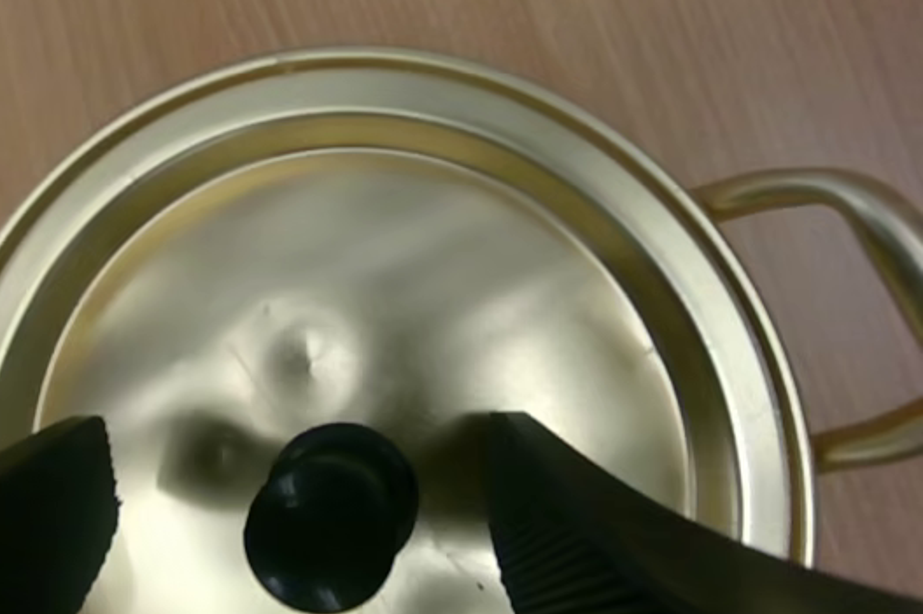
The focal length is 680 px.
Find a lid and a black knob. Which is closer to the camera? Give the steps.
Lid: at (391, 242), depth: about 14.9 cm
Black knob: at (333, 513), depth: about 10.8 cm
Depths: 10.8 < 14.9
Closer: black knob
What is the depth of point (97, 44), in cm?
22.8
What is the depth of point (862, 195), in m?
0.195
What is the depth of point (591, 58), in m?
0.208
